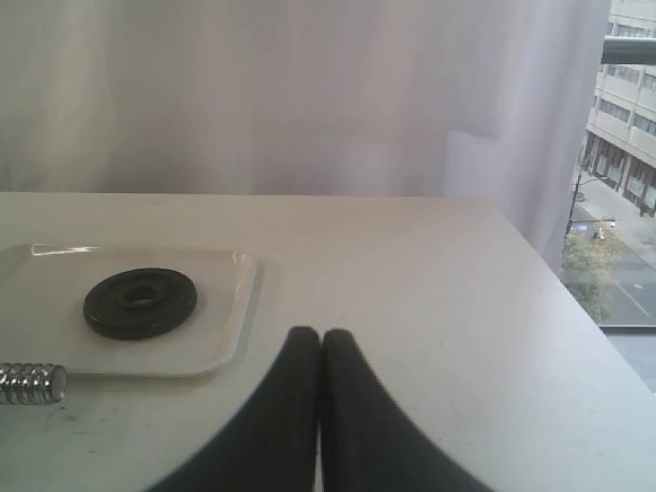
What's the camera depth reading for the point at (255, 16)?

69.4 cm, roughly.

Between the white tray at (226, 331) and the point at (516, 472), what's the distance?

24.5 cm or so.

I need to know: is the point at (27, 205) nearer the camera than the white tray at (226, 331) is?

No

Compared with the point at (516, 472), is the black plate at (140, 304) closer to the camera?

No

Find the depth of the point at (652, 322).

I'd say 171.2 cm.

Looking at this photo, what's the depth of the point at (636, 296)?

About 183.6 cm from the camera.

